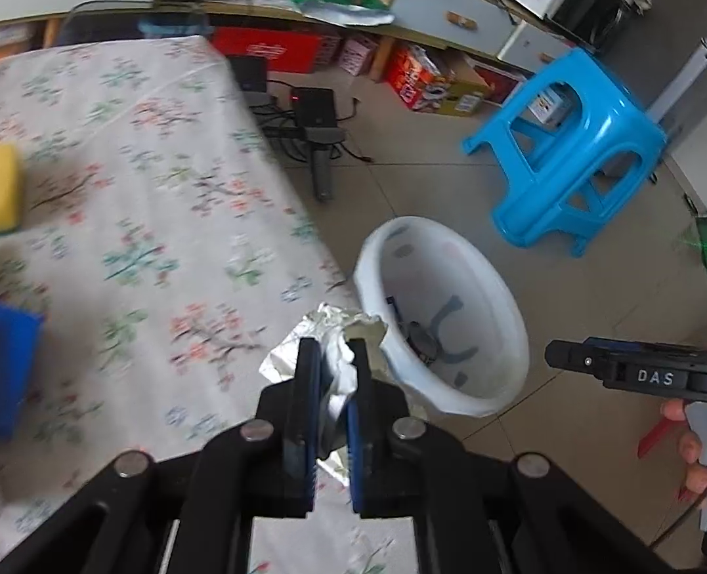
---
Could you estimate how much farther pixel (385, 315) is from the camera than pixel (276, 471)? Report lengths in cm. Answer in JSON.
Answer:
{"value_cm": 21}
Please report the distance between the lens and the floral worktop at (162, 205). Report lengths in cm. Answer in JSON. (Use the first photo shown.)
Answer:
{"value_cm": 25}
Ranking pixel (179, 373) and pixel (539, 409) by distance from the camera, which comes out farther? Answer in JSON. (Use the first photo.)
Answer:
{"value": "pixel (539, 409)"}
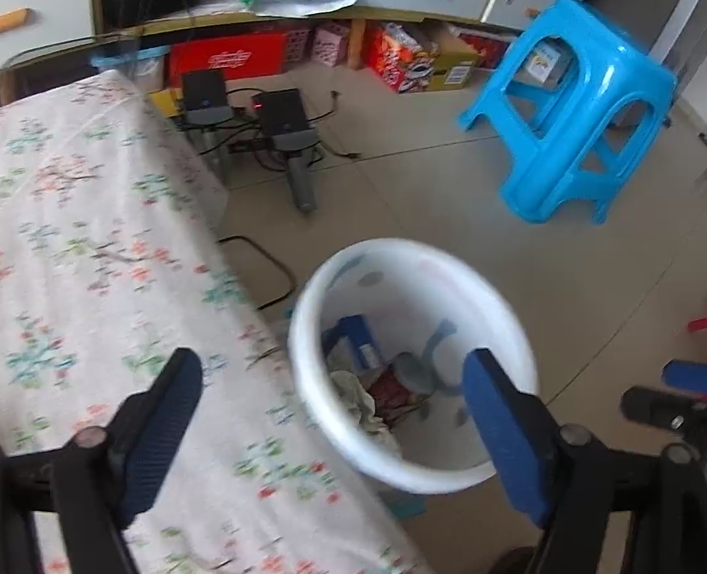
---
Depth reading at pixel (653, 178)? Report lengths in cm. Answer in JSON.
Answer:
{"value_cm": 127}
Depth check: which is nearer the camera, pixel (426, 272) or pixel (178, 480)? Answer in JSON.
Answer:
{"value": "pixel (178, 480)"}
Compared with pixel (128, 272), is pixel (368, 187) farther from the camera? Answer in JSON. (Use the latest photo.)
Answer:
{"value": true}
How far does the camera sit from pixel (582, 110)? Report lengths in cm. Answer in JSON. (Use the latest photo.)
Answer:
{"value_cm": 66}
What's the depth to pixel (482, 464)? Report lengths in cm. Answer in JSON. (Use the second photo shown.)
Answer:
{"value_cm": 23}
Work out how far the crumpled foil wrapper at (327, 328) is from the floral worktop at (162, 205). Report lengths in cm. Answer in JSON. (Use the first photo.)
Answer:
{"value_cm": 19}
